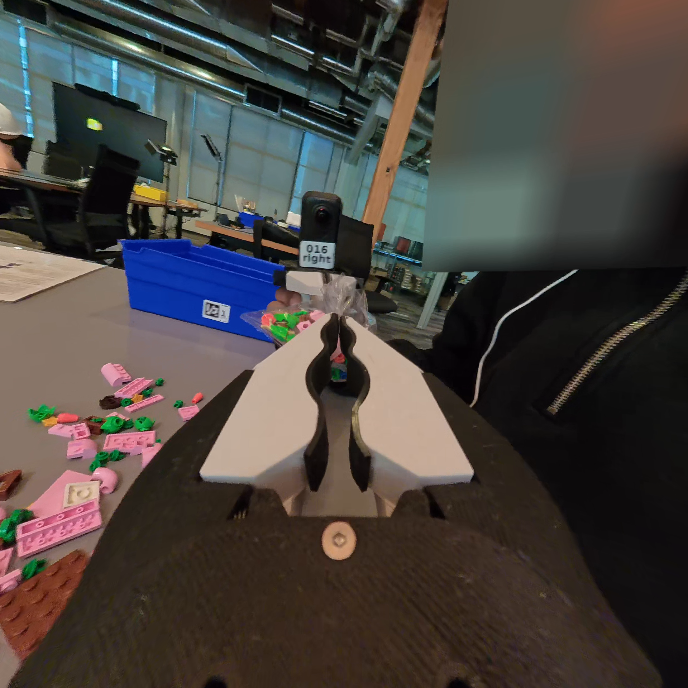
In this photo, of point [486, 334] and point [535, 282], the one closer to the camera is point [535, 282].
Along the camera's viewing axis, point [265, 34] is 3.50 m out.
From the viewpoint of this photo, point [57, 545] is 0.16 m away.
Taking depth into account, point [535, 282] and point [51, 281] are 0.68 m apart.
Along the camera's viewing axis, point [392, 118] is 2.51 m out.
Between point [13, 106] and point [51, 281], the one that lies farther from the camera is point [13, 106].
